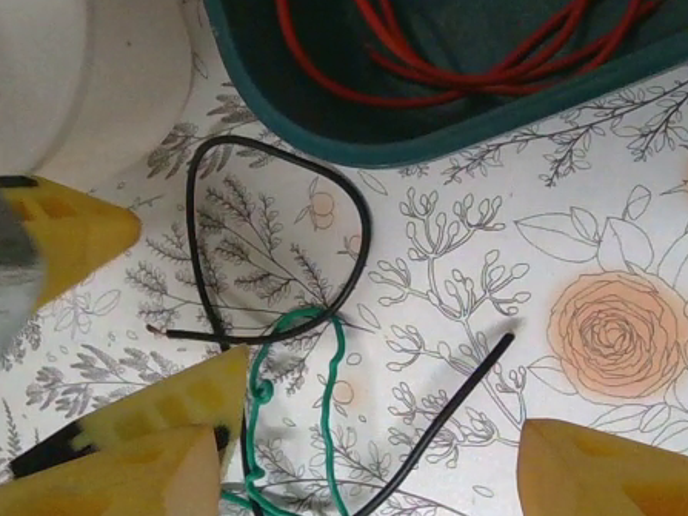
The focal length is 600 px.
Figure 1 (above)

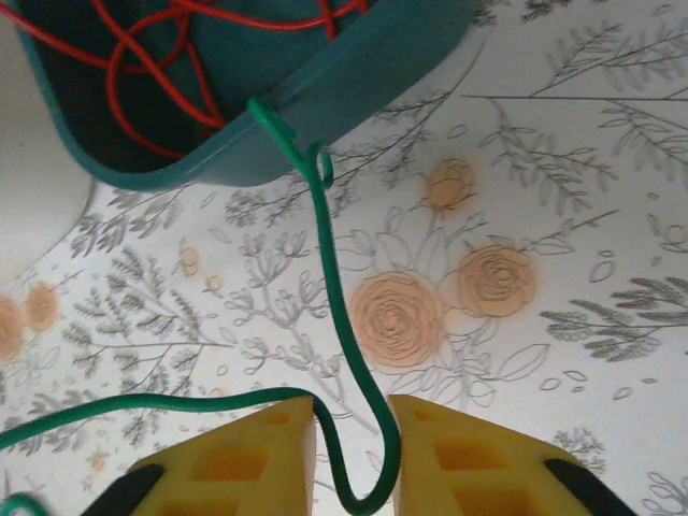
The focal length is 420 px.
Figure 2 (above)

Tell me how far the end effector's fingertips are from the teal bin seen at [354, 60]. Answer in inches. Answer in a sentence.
The gap between the jaw tips and the teal bin seen at [354, 60] is about 3.5 inches.
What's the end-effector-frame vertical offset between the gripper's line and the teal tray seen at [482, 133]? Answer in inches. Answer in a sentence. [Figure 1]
In the end effector frame, the vertical misalignment between the approach axis and the teal tray seen at [482, 133] is 1.4 inches up.
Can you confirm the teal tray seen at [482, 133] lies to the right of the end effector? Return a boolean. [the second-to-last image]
True
